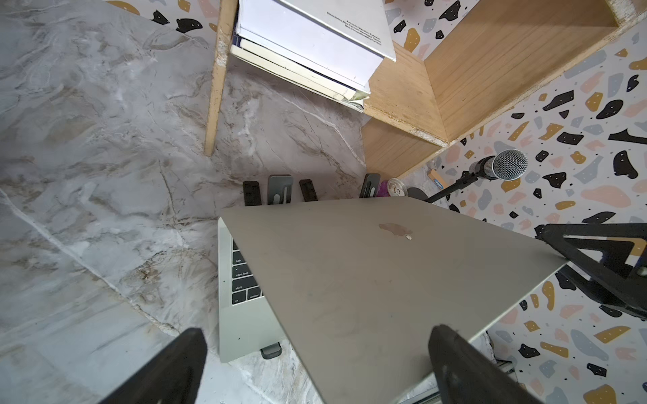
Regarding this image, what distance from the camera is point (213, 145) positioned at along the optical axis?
0.389 metres

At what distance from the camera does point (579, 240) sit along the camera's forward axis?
0.672ft

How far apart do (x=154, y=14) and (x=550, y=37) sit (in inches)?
26.33

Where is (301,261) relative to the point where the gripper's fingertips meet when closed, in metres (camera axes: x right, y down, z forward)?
(-0.014, -0.014, 0.080)

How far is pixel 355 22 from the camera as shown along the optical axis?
0.226 meters

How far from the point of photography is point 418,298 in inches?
5.95

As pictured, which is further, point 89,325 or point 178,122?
point 178,122

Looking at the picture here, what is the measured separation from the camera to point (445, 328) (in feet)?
0.300

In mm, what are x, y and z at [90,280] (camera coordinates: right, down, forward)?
(-287, 81, 283)

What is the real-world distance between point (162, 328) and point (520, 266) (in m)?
0.412

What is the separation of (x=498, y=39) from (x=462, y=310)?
1.352 ft

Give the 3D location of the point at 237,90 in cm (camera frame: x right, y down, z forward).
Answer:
(-17.5, -24.1, 48.3)

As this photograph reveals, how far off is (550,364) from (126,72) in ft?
3.486

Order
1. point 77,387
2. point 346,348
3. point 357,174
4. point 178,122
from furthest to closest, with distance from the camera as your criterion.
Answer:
point 357,174, point 178,122, point 77,387, point 346,348

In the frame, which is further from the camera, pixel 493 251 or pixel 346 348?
pixel 493 251

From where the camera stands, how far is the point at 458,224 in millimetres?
293

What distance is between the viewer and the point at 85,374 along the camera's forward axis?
0.255 metres

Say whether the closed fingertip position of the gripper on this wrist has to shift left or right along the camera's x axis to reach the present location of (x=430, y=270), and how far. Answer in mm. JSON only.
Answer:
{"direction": "right", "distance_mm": 90}

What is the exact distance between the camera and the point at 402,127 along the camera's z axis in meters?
0.360

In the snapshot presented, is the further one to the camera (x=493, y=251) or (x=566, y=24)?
(x=566, y=24)

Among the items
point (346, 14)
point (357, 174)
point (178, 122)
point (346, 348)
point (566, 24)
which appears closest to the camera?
point (346, 348)

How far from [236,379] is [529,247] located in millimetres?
396

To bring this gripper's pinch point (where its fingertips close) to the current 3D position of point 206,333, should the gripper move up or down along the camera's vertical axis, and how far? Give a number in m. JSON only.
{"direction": "down", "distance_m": 0.113}

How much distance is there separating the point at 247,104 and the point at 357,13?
12.47 inches

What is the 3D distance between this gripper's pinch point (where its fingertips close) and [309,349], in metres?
0.019

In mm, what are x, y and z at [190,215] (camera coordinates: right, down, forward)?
(-206, 7, 362)

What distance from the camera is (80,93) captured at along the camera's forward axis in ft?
1.135
